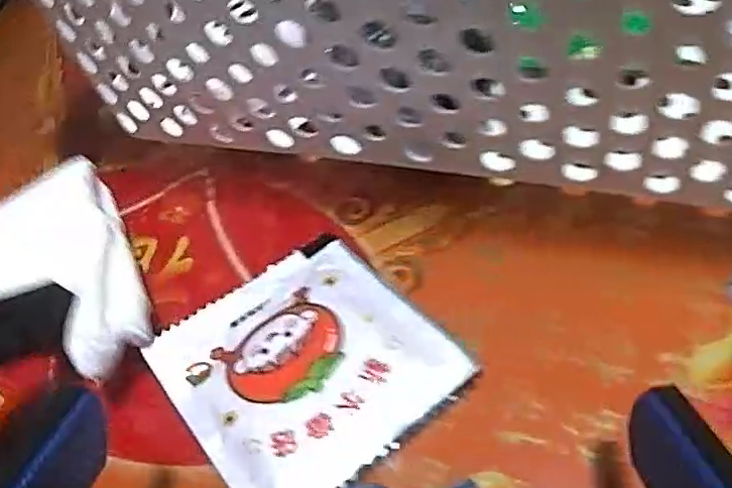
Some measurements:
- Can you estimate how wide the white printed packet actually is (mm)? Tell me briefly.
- The white printed packet: about 66 millimeters.
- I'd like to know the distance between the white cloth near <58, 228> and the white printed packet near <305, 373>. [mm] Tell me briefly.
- Somewhere around 85 millimeters.
